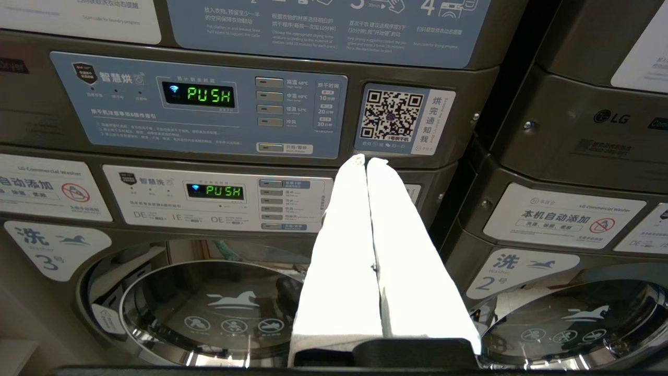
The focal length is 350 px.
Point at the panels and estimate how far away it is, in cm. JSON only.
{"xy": [237, 125], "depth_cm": 37.3}
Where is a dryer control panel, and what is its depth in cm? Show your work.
Pixel: (198, 104)
Edge pixels: (69, 97), (342, 120)
Span in pixels = √((342 - 69)² + (120 - 97)²) = 274 px
Real span ≈ 28.0 cm
Depth = focal length · real span / span in pixels = 350 · 28.0 / 274 = 35.8 cm
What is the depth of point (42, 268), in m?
0.572
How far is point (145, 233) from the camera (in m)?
0.491
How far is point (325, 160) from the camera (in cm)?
41.6
